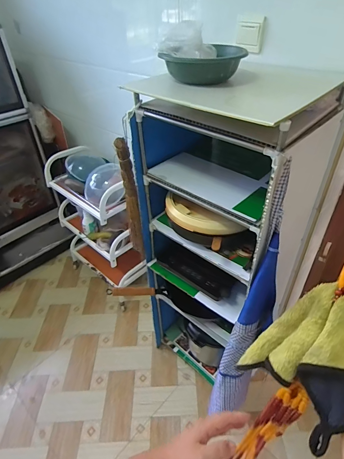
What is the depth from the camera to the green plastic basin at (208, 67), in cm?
72.9
